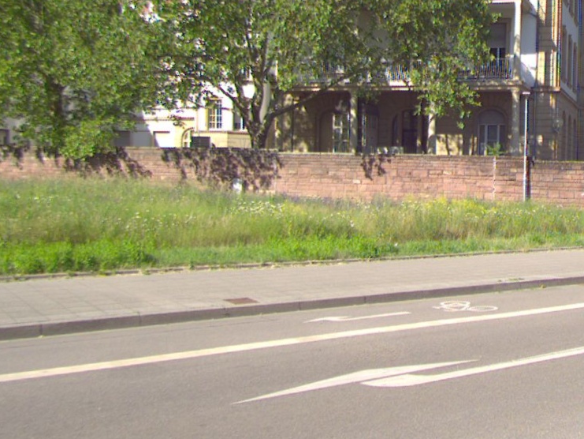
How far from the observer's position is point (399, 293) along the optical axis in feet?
35.9

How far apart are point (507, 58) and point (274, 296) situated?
3429 centimetres

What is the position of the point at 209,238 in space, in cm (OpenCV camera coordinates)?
(-142, 33, 1470)

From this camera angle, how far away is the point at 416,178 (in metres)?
30.3

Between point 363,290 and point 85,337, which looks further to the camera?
point 363,290

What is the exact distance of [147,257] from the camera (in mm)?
12511

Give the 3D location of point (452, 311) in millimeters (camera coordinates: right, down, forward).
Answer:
(2022, 1123, 9688)

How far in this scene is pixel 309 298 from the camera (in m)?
10.3

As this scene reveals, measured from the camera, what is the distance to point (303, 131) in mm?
46598

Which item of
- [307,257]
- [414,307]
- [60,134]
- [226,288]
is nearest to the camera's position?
[414,307]

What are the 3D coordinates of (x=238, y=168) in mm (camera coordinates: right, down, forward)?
(-2110, -2060, 33875)

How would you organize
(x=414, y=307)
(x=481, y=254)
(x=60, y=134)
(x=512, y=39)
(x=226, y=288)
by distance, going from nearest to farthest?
(x=414, y=307) → (x=226, y=288) → (x=481, y=254) → (x=60, y=134) → (x=512, y=39)

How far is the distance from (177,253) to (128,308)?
3581 millimetres

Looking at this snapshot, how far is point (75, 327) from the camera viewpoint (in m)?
8.88

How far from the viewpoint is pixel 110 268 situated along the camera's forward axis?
12004 mm

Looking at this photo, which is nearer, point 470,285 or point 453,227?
point 470,285

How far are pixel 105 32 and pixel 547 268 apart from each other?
2437 cm

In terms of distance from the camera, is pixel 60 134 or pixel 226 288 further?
pixel 60 134

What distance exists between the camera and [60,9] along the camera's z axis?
30836 millimetres

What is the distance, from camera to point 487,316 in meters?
9.32

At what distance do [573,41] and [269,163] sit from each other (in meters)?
24.1

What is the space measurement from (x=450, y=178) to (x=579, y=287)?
17997 millimetres

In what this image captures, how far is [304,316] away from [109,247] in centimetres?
405
